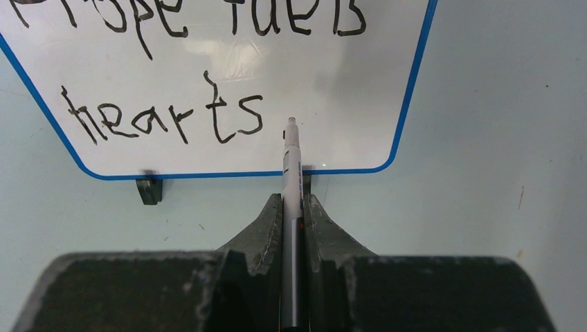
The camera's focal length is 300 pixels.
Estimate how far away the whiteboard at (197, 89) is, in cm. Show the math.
Actual size ≈ 29.9 cm
Edge pixels: (29, 89), (412, 89)
Size in the image = 412 - 29 = 383 px
Distance from the camera = focal length · actual size / size in the image = 300 · 29.9 / 383 = 23.4 cm
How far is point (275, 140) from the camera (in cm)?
26.7
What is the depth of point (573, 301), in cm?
29.8
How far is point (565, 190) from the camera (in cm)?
31.5
